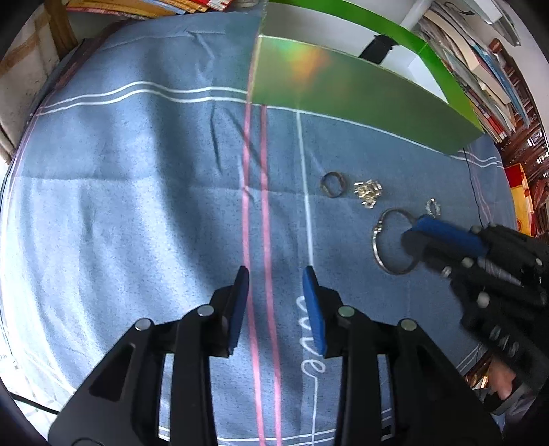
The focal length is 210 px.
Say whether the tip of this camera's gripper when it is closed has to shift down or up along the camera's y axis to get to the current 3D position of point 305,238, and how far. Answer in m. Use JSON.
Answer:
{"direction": "up", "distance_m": 0.020}

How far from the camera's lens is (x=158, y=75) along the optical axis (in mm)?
159

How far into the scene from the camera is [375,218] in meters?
0.17

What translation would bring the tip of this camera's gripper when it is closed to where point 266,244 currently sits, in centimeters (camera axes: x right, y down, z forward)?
(-0.6, -1.7, 1.5)

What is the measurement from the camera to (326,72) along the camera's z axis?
5.11 inches

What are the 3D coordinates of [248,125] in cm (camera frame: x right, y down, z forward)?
(-2.2, -7.8, 16.4)

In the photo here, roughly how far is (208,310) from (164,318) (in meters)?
0.07

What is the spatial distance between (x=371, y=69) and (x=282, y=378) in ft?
0.79

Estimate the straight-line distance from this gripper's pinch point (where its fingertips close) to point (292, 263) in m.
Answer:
0.02

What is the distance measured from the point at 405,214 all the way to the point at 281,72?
0.17 metres

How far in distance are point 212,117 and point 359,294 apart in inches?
7.43

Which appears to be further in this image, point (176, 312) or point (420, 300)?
point (420, 300)

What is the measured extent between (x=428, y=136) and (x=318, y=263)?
0.20 m

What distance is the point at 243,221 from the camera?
0.480 ft

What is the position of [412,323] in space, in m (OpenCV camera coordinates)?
(0.054, 0.041, 0.063)

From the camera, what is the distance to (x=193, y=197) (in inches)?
5.61

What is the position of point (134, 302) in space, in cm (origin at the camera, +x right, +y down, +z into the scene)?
(-10.0, 6.0, 11.8)

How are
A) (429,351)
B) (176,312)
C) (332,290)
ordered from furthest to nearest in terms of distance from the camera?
(176,312), (332,290), (429,351)

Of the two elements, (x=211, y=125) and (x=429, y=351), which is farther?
(x=211, y=125)

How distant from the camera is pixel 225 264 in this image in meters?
0.14

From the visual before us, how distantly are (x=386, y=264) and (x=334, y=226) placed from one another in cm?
5.9

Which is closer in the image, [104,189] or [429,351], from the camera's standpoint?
[429,351]

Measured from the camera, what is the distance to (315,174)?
0.541ft

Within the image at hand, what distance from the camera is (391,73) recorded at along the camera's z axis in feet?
0.38

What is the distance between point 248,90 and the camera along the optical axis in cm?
17.2

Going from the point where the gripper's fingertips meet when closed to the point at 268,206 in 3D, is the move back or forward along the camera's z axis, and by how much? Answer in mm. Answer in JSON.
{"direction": "forward", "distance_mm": 21}

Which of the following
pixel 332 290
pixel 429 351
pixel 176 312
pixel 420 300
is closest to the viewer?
pixel 429 351
